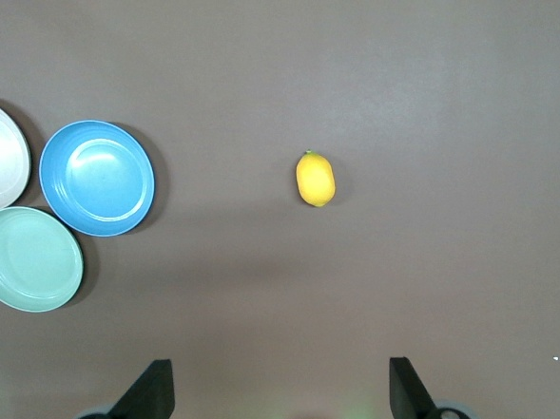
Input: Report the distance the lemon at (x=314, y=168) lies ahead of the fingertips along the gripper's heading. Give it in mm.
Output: 425 mm ahead.
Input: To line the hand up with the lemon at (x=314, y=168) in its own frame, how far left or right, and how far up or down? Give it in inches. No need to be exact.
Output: The gripper should go 1 in to the right and 4 in up.
